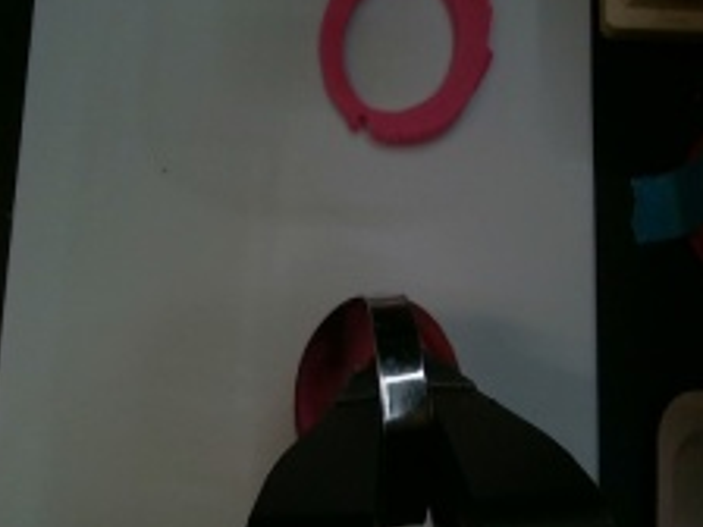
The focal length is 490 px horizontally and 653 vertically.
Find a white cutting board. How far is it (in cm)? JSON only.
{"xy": [161, 271], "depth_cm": 20.9}
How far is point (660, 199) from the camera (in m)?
0.211
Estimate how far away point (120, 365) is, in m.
0.205
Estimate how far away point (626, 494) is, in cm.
19.9
